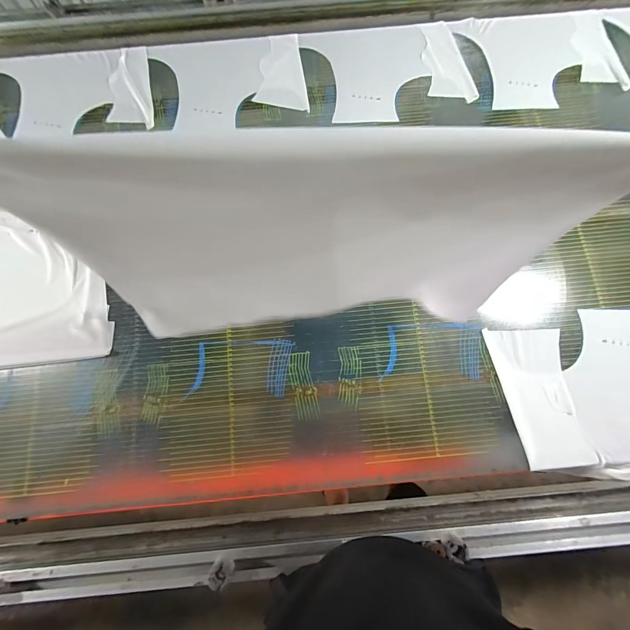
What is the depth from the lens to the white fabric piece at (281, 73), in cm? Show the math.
Edge pixels: (285, 35), (285, 108)
True size across the line of sight ≈ 19.2 cm
Size in pixels = 108 - 35 = 73 px
Focal length ≈ 310 px
Depth = focal length × true size / size in pixels = 310 × 19.2 / 73 = 81.5 cm
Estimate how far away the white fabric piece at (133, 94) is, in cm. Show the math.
Edge pixels: (130, 48), (130, 123)
True size across the line of sight ≈ 19.8 cm
Size in pixels = 123 - 48 = 75 px
Depth = focal length × true size / size in pixels = 310 × 19.8 / 75 = 81.8 cm
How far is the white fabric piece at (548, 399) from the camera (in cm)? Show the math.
Edge pixels: (517, 329), (561, 469)
True size across the line of sight ≈ 28.2 cm
Size in pixels = √((561 - 517)² + (469 - 329)²) = 147 px
Depth = focal length × true size / size in pixels = 310 × 28.2 / 147 = 59.5 cm
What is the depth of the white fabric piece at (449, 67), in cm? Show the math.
Edge pixels: (441, 21), (455, 98)
True size across the line of sight ≈ 20.1 cm
Size in pixels = √((455 - 441)² + (98 - 21)²) = 78 px
Depth = focal length × true size / size in pixels = 310 × 20.1 / 78 = 79.9 cm
